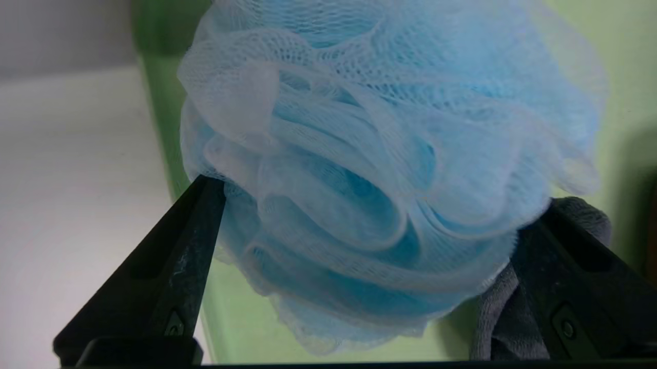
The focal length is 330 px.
What's the distance to the bath pouf at [390, 168] from the camera position (inches)? Just the number. -> 3.2
Is the spot at [30, 259] nearer the camera than the spot at [38, 54] is? Reply YES or NO. -> NO
Guess how far the spot at [124, 139] is from the lens. In inches, please. Just the number. -> 6.7
please estimate depth for the spot at [346, 253]
In inches, please. Just the number. -> 3.5
what depth is the spot at [115, 332] at
In inches, please. Just the number. -> 2.5
